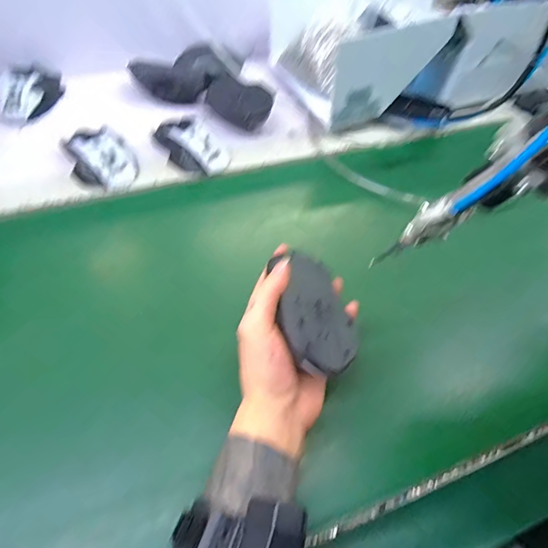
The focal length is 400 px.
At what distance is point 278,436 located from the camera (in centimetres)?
27.0

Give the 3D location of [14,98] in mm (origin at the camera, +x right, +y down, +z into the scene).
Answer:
(-360, -243, 548)

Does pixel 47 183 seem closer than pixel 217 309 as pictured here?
Yes

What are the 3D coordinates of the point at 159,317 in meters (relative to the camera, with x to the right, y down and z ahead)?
(-0.191, 0.072, 0.658)

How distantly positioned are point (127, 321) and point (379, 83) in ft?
1.699

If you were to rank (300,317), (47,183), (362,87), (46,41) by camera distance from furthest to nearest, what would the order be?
(46,41)
(362,87)
(47,183)
(300,317)

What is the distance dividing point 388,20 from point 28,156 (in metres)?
0.553

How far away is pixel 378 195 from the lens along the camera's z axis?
20.50 inches

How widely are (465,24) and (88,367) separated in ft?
2.300

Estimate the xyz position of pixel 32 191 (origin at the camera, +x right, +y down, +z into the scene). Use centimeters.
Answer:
(-29.1, -10.0, 47.6)

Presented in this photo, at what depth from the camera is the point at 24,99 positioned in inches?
21.57

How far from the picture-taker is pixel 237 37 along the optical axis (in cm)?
65.1

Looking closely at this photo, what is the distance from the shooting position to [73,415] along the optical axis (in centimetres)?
51.8

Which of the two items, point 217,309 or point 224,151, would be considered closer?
point 224,151

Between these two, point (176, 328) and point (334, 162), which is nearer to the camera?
point (334, 162)

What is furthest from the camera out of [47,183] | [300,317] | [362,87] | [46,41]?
[46,41]

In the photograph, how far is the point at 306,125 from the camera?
23.20 inches

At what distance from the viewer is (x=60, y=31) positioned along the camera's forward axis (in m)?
0.624

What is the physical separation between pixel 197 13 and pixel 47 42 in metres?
0.246

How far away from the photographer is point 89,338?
1.937ft

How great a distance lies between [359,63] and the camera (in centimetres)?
52.3

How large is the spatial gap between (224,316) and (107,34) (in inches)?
19.65

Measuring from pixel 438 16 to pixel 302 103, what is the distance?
0.211m
